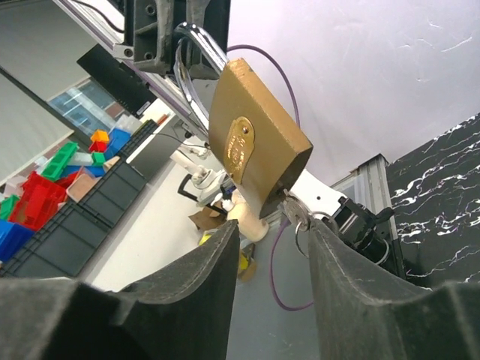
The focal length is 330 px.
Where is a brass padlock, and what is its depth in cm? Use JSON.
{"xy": [259, 144], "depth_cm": 13.4}
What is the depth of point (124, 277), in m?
2.203
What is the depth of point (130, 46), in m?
0.231
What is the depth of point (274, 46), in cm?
72.6
